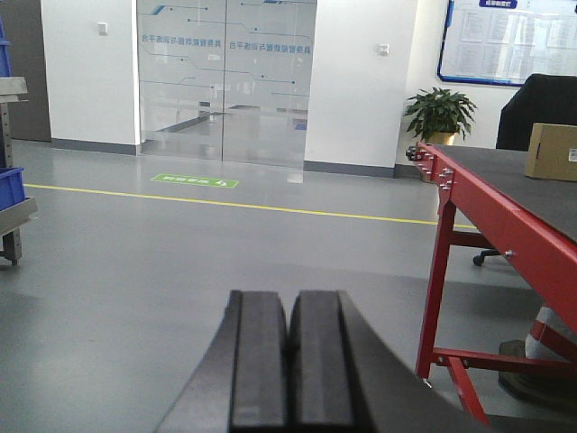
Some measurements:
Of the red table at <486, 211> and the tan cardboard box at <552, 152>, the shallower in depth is the red table.
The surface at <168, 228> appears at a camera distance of 273 cm.
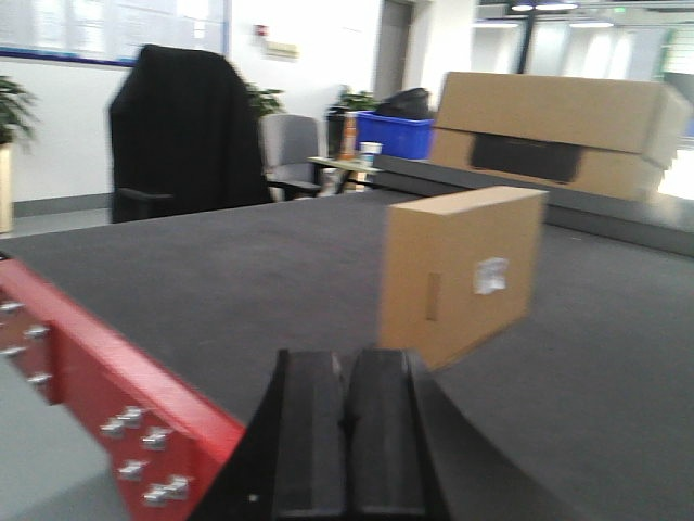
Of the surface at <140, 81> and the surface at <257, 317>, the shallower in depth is the surface at <257, 317>.
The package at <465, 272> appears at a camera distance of 50 cm.
